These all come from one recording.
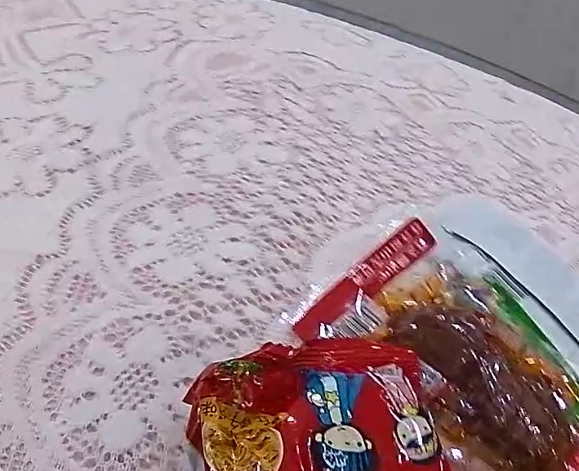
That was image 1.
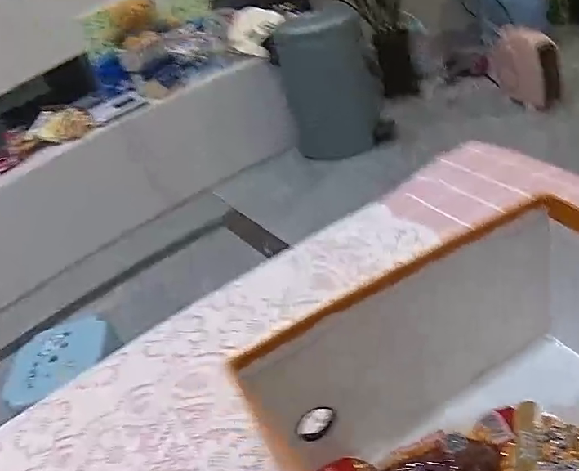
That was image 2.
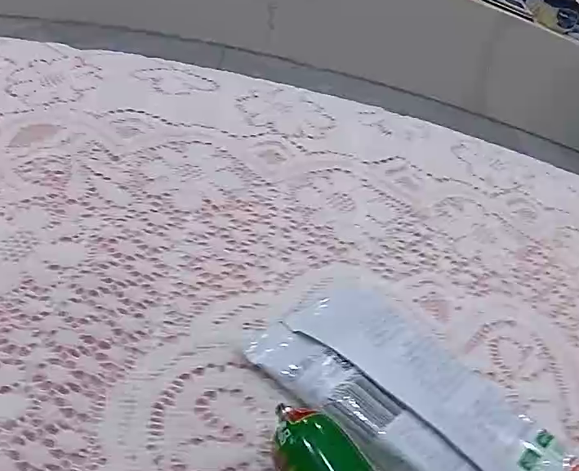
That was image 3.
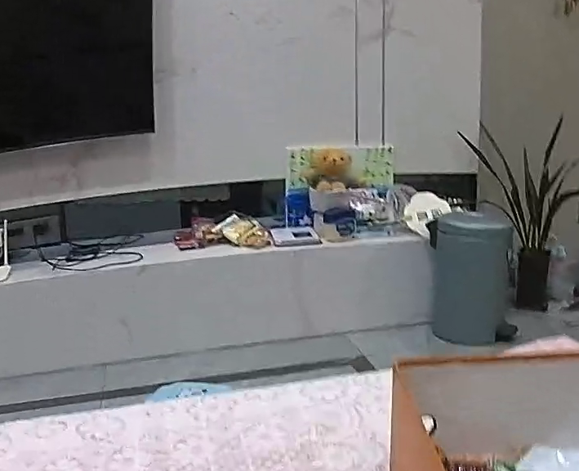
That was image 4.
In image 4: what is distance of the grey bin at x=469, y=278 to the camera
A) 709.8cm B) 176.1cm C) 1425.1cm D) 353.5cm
B
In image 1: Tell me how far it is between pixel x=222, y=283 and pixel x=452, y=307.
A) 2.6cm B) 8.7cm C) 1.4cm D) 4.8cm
B
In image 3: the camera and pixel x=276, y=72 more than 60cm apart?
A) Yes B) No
A
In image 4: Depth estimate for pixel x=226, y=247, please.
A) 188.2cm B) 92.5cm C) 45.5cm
A
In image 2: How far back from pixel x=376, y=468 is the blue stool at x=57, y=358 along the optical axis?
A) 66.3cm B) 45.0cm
A
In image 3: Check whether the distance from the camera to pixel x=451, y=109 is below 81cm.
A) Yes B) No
B
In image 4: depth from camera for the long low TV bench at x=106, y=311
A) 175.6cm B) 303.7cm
A
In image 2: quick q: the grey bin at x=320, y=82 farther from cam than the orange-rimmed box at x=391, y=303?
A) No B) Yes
B
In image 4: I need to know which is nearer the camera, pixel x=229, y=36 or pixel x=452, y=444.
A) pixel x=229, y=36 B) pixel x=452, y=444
B
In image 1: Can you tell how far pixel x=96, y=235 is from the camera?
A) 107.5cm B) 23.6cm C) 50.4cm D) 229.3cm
B
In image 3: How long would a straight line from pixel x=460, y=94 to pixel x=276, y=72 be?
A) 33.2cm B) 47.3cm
B
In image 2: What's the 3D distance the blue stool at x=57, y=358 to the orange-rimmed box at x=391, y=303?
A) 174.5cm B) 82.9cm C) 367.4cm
B
